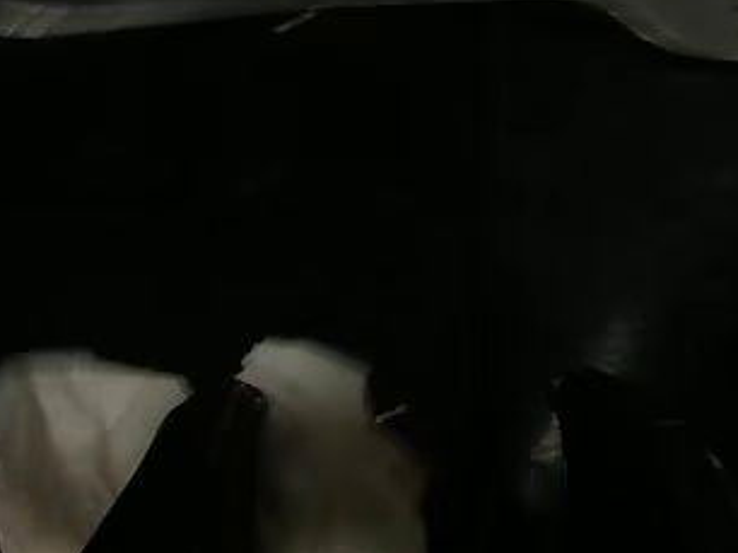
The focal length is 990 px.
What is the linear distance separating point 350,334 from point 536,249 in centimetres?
3.4

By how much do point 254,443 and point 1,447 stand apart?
0.116 feet

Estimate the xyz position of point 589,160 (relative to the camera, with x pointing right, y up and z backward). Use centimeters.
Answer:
(3.3, 1.7, -15.2)

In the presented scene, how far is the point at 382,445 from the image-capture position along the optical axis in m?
0.116

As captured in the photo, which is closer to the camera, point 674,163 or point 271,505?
point 271,505

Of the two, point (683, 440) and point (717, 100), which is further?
point (717, 100)

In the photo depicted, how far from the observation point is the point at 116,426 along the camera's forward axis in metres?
0.121

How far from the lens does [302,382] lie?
4.74 inches

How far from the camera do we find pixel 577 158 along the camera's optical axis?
15.2cm

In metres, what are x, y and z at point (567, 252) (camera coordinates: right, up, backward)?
(0.029, 0.003, -0.145)

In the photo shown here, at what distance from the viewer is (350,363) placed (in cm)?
12.4

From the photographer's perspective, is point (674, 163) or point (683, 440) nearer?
point (683, 440)

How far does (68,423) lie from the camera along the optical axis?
0.121m

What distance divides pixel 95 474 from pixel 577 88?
0.095 metres

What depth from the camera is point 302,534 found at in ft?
0.355

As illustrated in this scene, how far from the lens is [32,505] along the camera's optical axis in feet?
0.370

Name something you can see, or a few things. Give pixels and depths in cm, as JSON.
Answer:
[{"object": "crumpled white tissue", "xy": [34, 472], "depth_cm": 11.6}]
